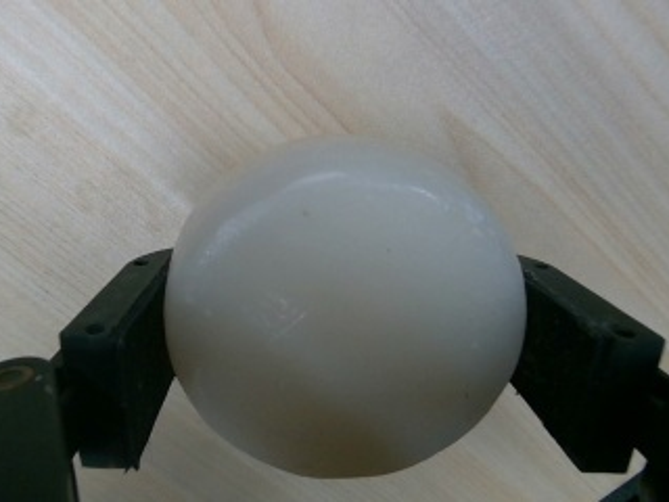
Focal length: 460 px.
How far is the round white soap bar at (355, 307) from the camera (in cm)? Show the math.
Real size ≈ 6.3 cm
Opposite edges: (166, 307), (523, 307)
Apparent size = 523 - 166 = 357 px
Depth = focal length · real size / apparent size = 460 · 6.3 / 357 = 8.1 cm
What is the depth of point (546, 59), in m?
0.122
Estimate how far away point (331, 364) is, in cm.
7.7
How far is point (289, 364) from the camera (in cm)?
7.8
